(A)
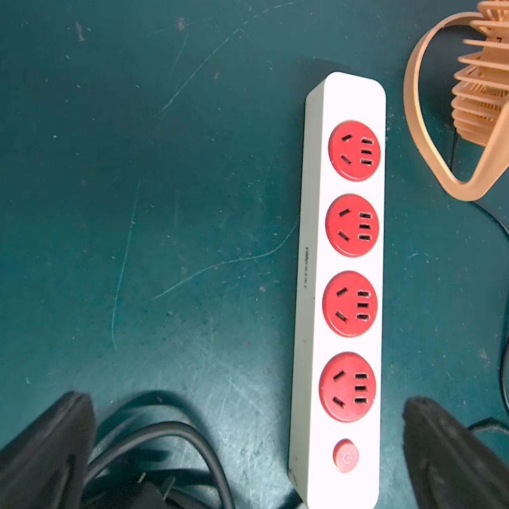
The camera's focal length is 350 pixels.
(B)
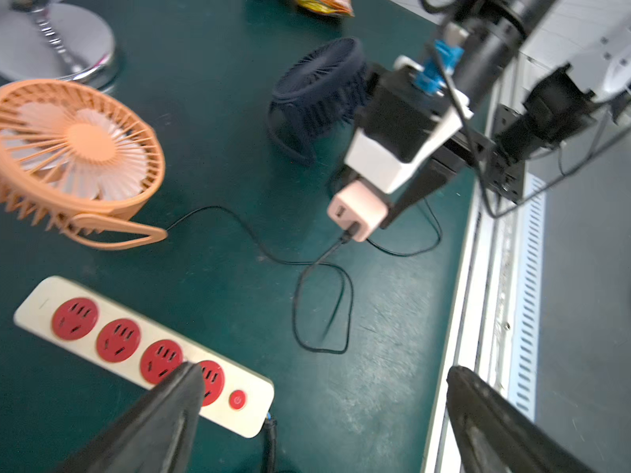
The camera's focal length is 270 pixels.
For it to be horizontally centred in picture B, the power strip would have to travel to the right.
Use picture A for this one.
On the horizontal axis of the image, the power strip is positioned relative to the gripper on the right.
